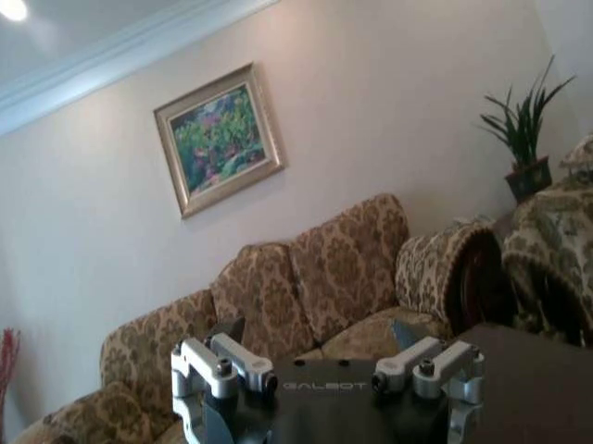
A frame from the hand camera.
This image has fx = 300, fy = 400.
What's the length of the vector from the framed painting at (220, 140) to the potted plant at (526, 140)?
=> 211 cm
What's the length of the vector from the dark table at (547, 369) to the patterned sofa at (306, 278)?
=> 135 cm
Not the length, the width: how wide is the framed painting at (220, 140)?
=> 80 cm
